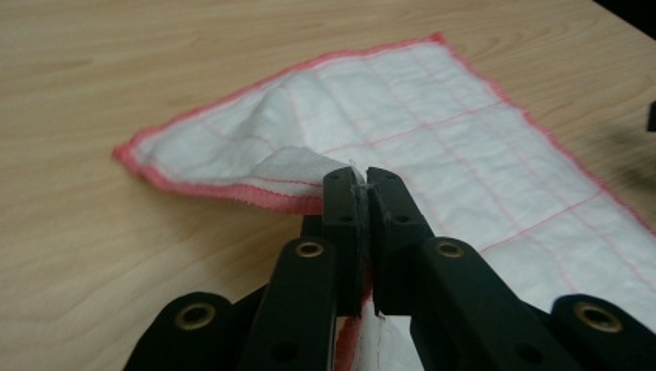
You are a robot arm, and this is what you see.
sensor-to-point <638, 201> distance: 22.8 centimetres
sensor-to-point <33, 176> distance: 16.5 centimetres
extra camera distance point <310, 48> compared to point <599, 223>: 5.6 centimetres
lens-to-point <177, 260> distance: 15.4 centimetres
